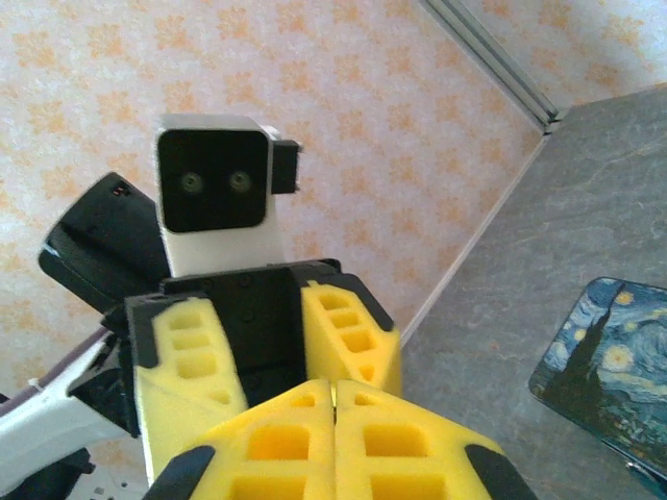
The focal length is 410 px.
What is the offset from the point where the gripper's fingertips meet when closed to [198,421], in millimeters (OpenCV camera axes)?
(-35, 8, 8)

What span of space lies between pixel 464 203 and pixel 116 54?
643 millimetres

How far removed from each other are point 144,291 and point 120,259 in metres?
0.02

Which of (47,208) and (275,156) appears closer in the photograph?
(275,156)

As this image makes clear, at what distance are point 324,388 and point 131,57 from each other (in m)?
0.69

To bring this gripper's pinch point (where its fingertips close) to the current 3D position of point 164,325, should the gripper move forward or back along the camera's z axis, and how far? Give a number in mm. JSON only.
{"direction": "forward", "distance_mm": 35}

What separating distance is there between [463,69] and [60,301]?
0.80 m

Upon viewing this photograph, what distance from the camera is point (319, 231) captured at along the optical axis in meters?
0.73

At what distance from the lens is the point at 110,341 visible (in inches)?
11.36

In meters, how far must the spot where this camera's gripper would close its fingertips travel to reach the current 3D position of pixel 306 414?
0.02

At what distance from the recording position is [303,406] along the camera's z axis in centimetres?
7.7

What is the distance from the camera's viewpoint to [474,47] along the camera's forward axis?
28.45 inches

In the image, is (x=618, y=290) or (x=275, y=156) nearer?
(x=275, y=156)

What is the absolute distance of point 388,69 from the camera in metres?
0.71

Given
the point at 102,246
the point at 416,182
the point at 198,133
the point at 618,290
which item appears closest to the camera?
the point at 198,133

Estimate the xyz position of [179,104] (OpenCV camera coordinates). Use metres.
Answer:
(-0.250, -0.225, 0.641)

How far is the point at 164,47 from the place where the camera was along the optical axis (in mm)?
623

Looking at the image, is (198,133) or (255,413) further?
(198,133)

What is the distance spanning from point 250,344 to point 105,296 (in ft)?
0.37

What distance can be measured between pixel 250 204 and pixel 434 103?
659 mm

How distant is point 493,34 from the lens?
0.71 metres

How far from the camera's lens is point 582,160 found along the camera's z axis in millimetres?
606

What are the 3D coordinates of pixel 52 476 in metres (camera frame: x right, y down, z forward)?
(-0.271, 0.219, 0.385)

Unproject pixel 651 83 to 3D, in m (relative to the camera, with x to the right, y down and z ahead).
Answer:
(0.454, -0.235, 0.584)

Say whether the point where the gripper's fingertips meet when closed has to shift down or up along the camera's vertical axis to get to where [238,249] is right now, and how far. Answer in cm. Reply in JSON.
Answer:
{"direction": "up", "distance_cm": 3.4}

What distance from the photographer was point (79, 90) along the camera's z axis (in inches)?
23.78

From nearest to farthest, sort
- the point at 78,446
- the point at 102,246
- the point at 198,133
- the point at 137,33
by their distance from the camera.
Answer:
1. the point at 198,133
2. the point at 102,246
3. the point at 78,446
4. the point at 137,33
